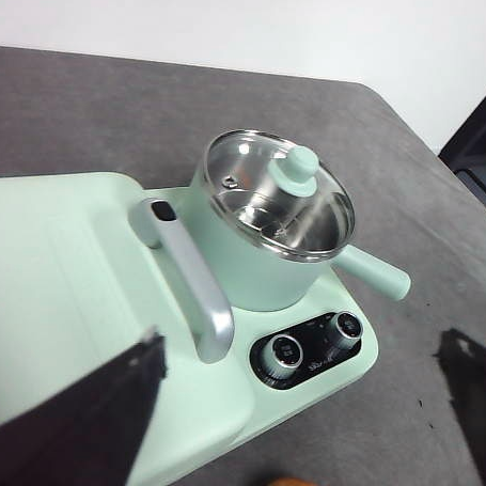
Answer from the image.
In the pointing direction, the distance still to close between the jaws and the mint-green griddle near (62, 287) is 7.9 inches.
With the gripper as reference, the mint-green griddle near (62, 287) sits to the left.
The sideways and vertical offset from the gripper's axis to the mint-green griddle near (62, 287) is 6.7 inches left and 3.4 inches down.
